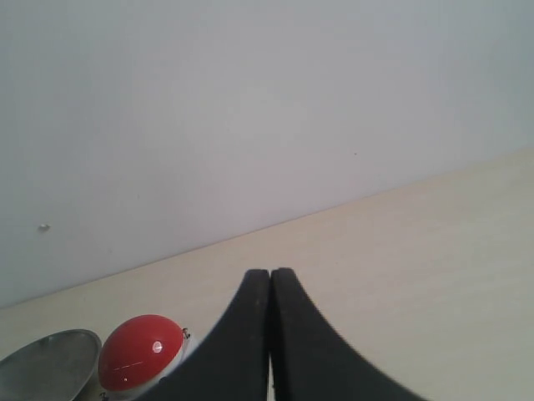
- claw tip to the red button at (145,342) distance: 0.339 m.
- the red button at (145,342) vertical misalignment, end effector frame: 0.217 m down.
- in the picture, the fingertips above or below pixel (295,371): Above.
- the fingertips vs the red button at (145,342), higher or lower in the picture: Higher.
